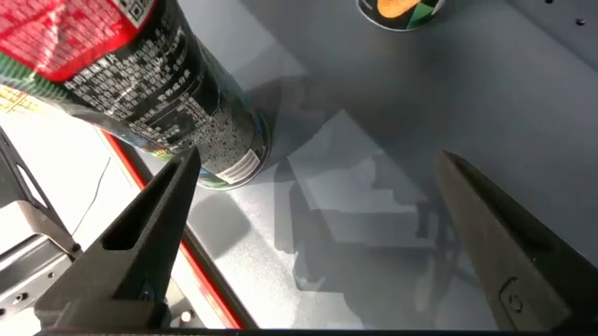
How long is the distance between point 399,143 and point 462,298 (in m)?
0.113

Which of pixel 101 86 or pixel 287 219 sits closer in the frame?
pixel 101 86

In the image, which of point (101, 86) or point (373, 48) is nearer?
point (101, 86)

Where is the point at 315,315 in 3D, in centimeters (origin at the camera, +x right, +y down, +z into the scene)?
(1.2, 9.9, 20.3)

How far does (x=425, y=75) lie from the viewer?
24.1 centimetres

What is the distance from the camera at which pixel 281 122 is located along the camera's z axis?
24.0cm

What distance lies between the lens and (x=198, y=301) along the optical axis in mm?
207

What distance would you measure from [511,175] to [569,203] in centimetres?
4.1

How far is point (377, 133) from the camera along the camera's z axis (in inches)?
9.17

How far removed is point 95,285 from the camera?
6.5cm

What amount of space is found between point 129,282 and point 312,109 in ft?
0.635

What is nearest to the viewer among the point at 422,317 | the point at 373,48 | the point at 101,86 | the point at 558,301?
the point at 558,301

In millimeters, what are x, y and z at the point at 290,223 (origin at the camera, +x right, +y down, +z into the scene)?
(-6, 41, 219)

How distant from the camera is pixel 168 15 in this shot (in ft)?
0.318

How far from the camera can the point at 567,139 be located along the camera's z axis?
21.9cm

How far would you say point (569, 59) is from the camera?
229 mm

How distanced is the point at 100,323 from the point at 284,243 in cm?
16.2
